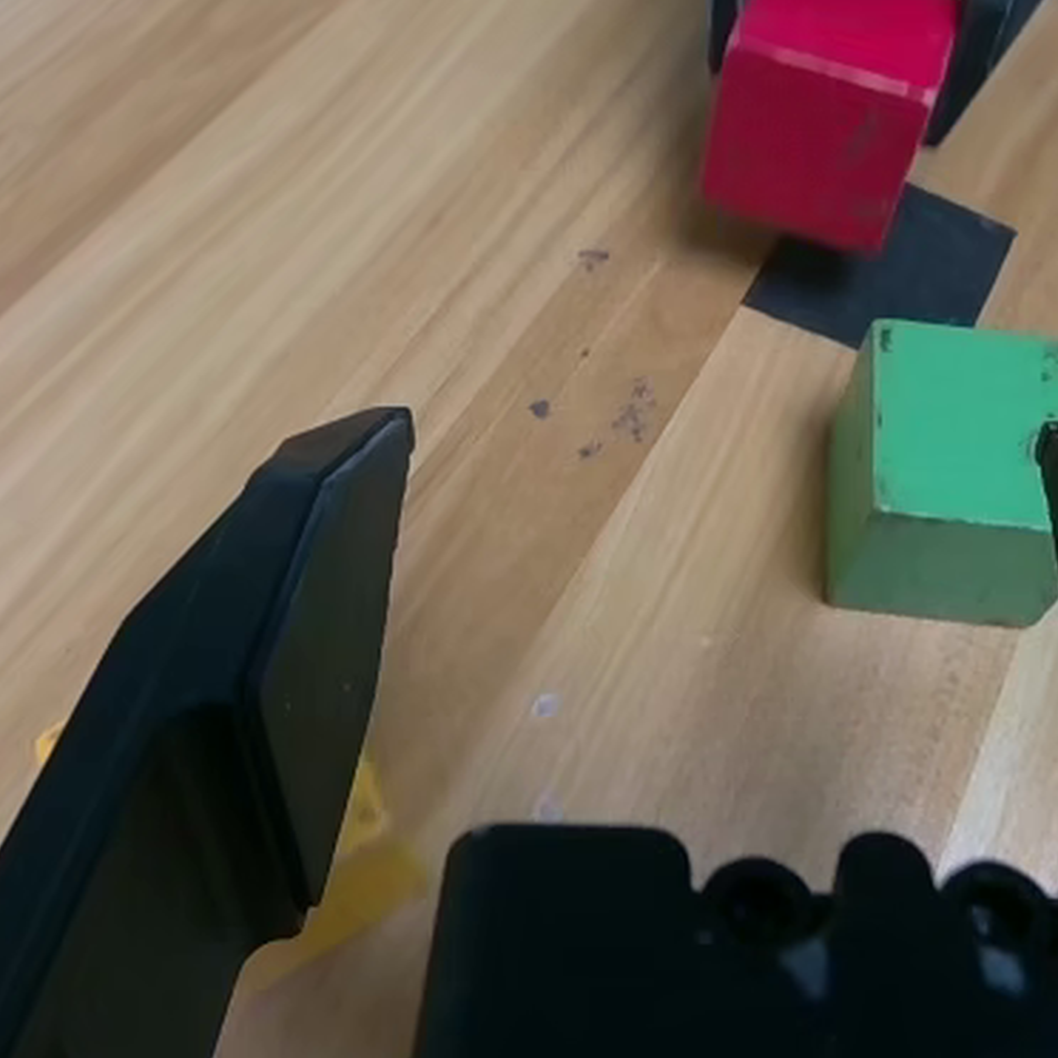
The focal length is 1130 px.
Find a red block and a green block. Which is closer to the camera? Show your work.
Red block: pixel (840, 44), depth ≈ 20.7 cm
Green block: pixel (934, 527), depth ≈ 18.2 cm
Compare the depths: 18.2 < 20.7
Closer: green block
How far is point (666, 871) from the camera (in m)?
0.063
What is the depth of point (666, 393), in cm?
23.6
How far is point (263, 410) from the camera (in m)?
0.229
